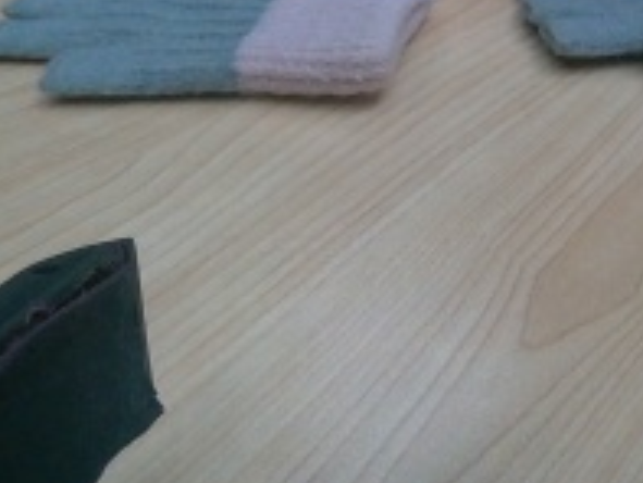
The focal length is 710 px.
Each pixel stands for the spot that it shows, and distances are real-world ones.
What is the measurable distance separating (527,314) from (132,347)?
100 millimetres

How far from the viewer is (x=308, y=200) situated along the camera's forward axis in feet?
0.662

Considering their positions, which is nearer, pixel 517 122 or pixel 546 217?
pixel 546 217

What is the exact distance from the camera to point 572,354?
152 millimetres

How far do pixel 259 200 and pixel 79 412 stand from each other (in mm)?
127

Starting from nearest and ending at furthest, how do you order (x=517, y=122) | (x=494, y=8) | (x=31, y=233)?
(x=31, y=233) < (x=517, y=122) < (x=494, y=8)

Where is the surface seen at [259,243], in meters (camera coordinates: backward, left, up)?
(-0.190, 0.015, 0.000)

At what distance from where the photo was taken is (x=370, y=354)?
158 millimetres

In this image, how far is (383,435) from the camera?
0.142m

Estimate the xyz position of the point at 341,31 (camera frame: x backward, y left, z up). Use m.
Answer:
(-0.241, -0.007, 0.071)

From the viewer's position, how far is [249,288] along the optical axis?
17.7 cm

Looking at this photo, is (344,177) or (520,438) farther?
(344,177)

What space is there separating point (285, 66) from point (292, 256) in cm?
8.0

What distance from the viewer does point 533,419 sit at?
141 mm

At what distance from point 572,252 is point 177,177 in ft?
0.376

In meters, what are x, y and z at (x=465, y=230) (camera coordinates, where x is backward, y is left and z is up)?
(-0.186, -0.039, 0.003)

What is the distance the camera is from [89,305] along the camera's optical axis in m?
0.083

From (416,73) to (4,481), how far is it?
0.209 m

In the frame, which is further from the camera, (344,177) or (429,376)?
(344,177)

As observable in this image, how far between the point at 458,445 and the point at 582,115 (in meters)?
0.131

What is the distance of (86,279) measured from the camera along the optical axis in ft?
0.276

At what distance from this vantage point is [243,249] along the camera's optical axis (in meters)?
0.188

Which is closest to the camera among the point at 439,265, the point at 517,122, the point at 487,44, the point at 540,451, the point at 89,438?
the point at 89,438
